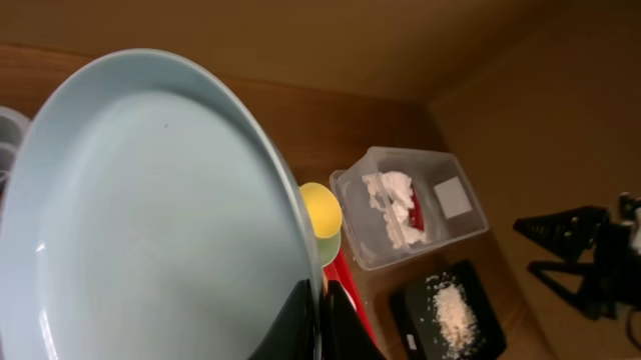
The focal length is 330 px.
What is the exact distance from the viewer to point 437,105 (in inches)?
38.05

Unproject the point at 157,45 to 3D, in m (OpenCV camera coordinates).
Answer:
(-0.225, -0.187, 0.444)

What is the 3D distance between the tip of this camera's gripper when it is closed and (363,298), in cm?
45.3

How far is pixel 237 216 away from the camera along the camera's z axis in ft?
0.39

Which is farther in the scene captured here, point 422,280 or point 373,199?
point 422,280

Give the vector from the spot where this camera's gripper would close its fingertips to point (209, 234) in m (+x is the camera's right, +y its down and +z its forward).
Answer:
(-0.042, -0.013, 0.030)

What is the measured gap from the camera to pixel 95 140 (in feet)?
0.47

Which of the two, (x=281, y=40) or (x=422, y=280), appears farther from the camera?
(x=422, y=280)

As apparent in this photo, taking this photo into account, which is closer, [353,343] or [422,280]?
[353,343]

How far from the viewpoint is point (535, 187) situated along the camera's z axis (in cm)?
80.7

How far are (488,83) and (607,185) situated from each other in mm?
361

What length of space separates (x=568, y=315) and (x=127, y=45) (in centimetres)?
108.7

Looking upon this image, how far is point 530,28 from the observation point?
0.77 m

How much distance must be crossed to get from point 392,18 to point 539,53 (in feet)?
1.45

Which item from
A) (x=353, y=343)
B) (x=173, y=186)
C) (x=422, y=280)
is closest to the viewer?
(x=353, y=343)

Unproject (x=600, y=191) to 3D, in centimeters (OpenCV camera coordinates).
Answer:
(61.7, 2.3, 70.9)

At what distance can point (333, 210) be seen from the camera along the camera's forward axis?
1.419 ft

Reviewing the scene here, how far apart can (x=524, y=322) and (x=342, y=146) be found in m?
0.65

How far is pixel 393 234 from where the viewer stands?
23.70 inches

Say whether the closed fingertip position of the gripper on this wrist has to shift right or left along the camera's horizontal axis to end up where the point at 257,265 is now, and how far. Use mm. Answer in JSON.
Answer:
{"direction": "left", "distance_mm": 21}

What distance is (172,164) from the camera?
0.435ft

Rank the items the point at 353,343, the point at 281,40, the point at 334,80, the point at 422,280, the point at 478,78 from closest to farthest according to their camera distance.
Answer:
the point at 353,343
the point at 281,40
the point at 422,280
the point at 334,80
the point at 478,78

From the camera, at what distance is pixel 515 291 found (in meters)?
0.84

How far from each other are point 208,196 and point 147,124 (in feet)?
0.14

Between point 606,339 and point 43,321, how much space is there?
1057 millimetres

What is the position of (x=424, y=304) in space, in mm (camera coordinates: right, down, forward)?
(190, 228, 596)

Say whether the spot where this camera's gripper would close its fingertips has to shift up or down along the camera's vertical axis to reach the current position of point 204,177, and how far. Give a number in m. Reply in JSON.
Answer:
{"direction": "up", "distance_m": 0.035}
